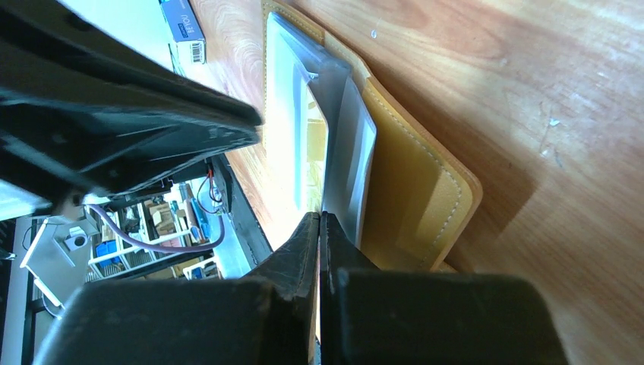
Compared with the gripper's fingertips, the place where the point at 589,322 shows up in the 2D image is lower.
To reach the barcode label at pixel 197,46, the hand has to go left.
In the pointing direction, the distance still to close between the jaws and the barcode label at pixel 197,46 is 27 cm.
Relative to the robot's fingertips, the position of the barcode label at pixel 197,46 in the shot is higher.
